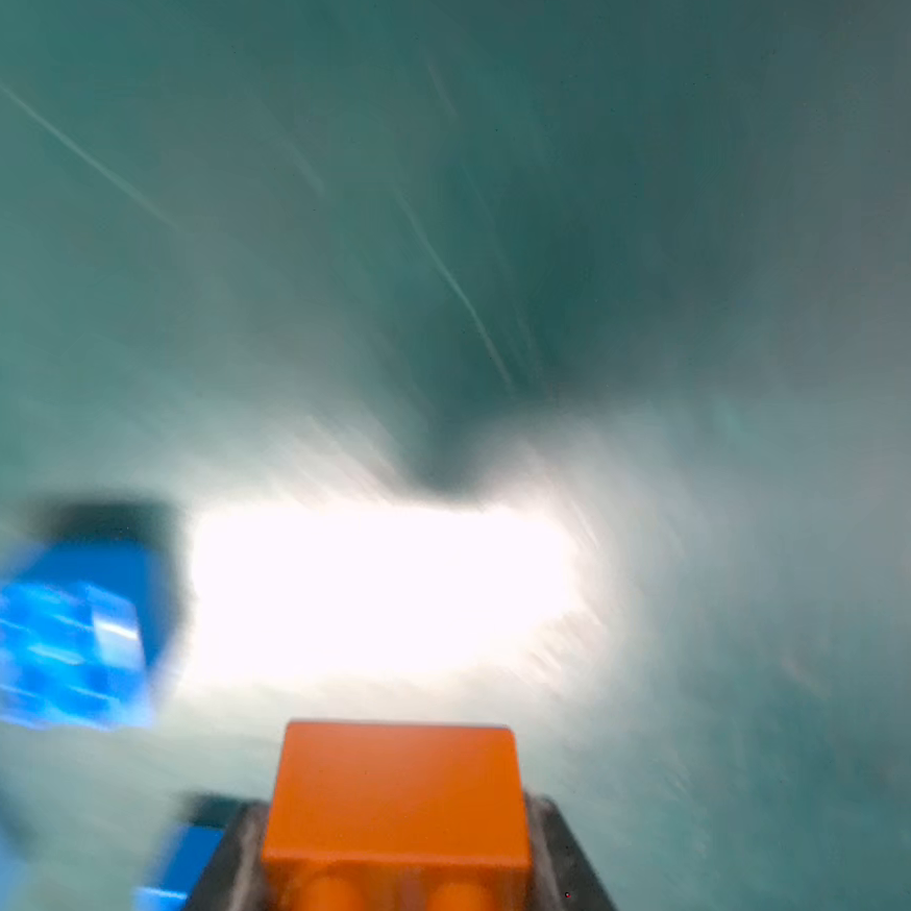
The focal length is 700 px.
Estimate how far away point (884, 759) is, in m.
0.162
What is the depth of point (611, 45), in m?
0.127
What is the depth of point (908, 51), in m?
0.122
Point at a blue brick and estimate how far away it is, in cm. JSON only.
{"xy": [65, 624], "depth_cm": 15.1}
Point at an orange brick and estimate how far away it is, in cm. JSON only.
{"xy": [398, 807], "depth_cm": 8.5}
